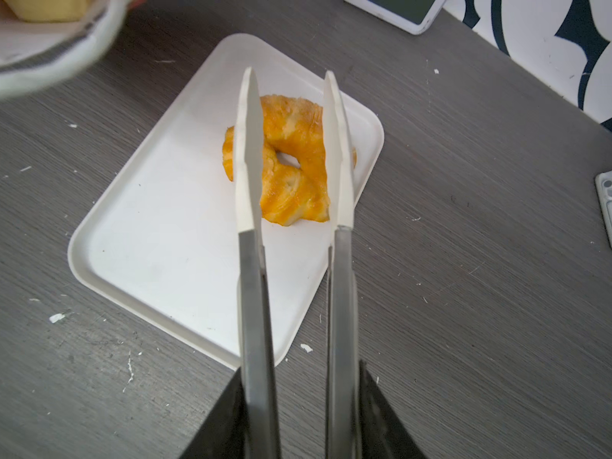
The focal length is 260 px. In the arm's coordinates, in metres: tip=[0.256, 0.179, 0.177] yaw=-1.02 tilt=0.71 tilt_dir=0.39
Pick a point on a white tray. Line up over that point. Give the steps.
White tray: pixel (154, 241)
Spot straight below the gripper: (275, 328)
Error right in the picture ~ -0.121 m
Error up in the picture ~ 0.079 m
Picture right, in the arm's axes = (cos(yaw), sin(yaw)) = (cos(-1.02), sin(-1.02)) = (0.523, -0.852)
Picture up, in the arm's axes = (-sin(yaw), cos(yaw)) = (0.852, 0.523)
Move = error right * picture right + error up * picture up = -0.121 * (0.523, -0.852) + 0.079 * (0.852, 0.523) = (0.004, 0.144) m
Goal = tip + move = (0.256, 0.179) + (0.004, 0.144) = (0.260, 0.323) m
Length of the move = sqrt(0.004**2 + 0.144**2) = 0.144 m
Lined up before moving (within 0.02 m)? 0.144 >= 0.02, so no
